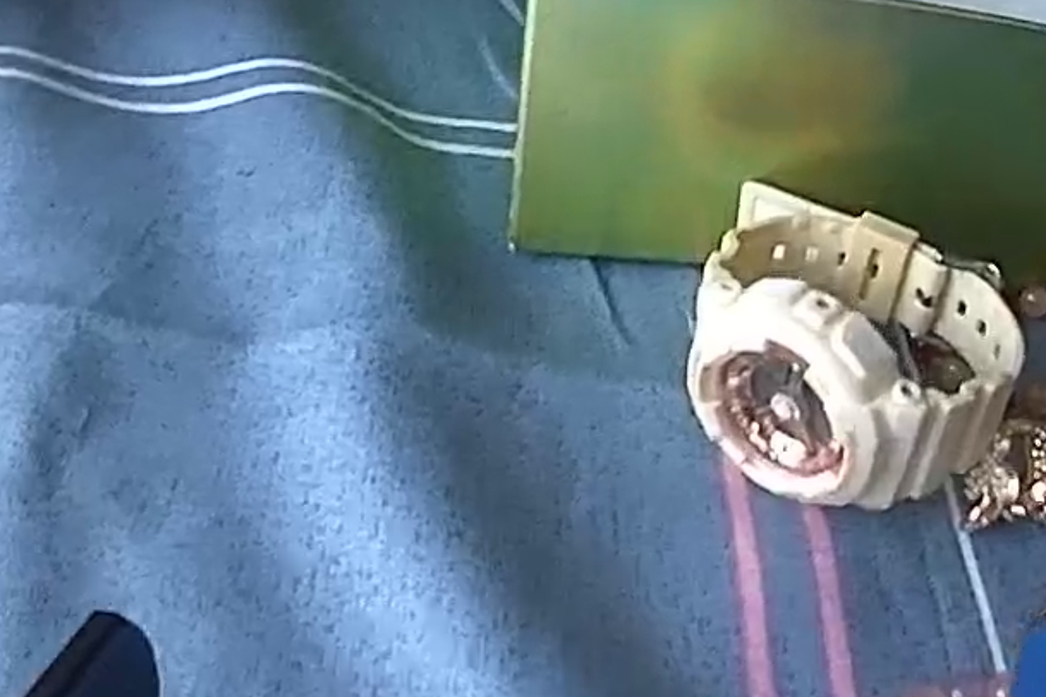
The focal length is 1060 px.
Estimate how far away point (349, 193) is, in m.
0.240
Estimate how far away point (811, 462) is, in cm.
18.8
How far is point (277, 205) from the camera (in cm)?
24.3
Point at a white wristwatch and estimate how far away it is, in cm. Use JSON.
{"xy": [802, 387], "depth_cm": 18.3}
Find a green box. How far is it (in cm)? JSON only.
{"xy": [1031, 54], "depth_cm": 20.6}
